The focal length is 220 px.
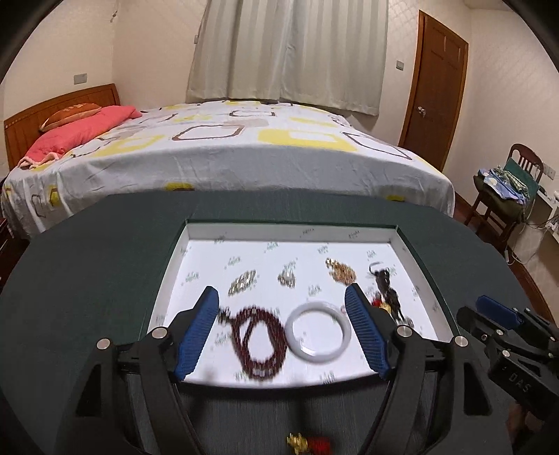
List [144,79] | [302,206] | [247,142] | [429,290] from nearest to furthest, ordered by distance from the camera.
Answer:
1. [429,290]
2. [302,206]
3. [247,142]
4. [144,79]

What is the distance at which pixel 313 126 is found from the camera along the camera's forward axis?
2.441 feet

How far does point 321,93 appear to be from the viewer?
147.0 centimetres

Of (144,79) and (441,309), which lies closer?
(441,309)

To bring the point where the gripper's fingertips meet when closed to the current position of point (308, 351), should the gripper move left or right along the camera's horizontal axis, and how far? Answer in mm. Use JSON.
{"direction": "right", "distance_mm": 26}

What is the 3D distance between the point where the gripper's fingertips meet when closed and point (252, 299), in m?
0.11

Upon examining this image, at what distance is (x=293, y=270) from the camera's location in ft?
0.89

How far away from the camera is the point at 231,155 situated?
462mm

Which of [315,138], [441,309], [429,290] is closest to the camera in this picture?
[441,309]

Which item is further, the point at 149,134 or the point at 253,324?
the point at 149,134

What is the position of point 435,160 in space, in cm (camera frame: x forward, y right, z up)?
(193.1, 180.1, 86.4)

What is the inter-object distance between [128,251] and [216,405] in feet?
0.85

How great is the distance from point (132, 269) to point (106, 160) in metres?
0.42

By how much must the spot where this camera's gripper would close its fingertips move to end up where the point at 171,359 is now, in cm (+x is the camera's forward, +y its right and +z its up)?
(-7.1, -3.9, -1.0)

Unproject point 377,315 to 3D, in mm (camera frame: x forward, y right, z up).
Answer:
(82, 41, -36)

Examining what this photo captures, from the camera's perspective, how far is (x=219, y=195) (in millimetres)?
447

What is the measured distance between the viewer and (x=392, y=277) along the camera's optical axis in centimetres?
27.1

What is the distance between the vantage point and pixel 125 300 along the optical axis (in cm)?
20.5

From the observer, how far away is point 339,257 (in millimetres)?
295

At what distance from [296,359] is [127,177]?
1.862 ft

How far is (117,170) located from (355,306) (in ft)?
2.05

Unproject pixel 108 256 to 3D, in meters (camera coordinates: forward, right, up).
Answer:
(0.256, -0.276, -0.035)

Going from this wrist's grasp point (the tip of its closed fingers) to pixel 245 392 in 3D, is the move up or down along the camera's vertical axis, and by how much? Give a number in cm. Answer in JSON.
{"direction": "down", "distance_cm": 10.5}

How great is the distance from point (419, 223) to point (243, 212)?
1.267 feet

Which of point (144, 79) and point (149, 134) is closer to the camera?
point (149, 134)

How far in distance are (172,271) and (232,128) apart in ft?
1.85

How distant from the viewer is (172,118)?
2.892 feet
